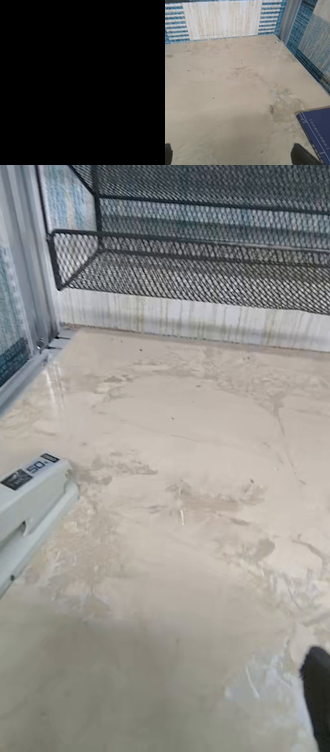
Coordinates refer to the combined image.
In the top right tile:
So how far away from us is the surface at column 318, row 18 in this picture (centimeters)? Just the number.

35.3

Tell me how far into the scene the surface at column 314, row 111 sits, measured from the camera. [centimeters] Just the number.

26.2

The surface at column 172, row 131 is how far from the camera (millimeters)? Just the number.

204

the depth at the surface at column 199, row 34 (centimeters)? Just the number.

40.5

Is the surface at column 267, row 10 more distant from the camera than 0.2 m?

yes

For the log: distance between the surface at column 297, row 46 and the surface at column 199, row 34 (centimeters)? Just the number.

34.1

